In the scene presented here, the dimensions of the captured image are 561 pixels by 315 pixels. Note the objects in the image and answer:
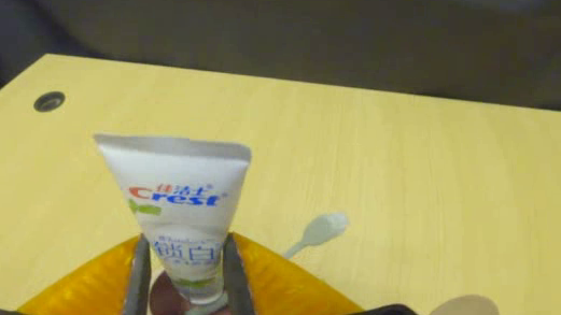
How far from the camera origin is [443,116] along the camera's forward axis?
0.445m

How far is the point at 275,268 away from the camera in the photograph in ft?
0.425

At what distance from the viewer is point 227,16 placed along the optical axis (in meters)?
0.445

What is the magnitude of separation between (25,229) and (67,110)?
21.8 centimetres

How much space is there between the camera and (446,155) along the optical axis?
392 millimetres

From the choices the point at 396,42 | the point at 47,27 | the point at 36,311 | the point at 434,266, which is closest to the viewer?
the point at 36,311

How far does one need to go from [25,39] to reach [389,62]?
0.693m

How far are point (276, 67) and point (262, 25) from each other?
0.074 meters

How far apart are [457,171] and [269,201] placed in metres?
0.225

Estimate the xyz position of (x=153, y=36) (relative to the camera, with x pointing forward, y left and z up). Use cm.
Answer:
(49.3, 20.1, 22.0)

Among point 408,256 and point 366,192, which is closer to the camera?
point 408,256

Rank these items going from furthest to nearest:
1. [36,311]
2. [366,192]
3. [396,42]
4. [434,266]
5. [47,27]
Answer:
[47,27]
[396,42]
[366,192]
[434,266]
[36,311]

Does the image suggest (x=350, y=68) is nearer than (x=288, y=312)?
No

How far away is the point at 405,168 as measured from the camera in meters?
0.374

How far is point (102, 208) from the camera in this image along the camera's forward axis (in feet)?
1.002

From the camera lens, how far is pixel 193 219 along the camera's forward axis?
109 millimetres

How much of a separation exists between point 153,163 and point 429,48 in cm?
43.8

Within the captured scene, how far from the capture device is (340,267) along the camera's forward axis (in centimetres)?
28.8

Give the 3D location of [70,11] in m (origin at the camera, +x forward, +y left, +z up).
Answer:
(0.479, 0.371, 0.290)

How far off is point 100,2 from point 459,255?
646 millimetres

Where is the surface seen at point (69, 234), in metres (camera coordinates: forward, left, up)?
(0.277, 0.190, -0.095)

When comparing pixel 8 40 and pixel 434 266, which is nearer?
pixel 434 266

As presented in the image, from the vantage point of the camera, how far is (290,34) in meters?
0.448
